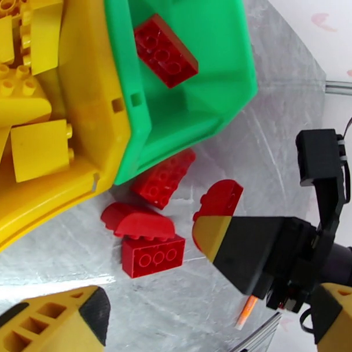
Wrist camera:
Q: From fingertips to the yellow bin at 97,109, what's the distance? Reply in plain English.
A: 10.6 cm from the fingertips.
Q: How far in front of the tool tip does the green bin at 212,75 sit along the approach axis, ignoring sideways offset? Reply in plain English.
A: 16.5 cm along the approach axis.
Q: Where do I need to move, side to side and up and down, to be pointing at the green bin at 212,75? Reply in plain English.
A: Translate 0.0 cm left and 7.5 cm up.
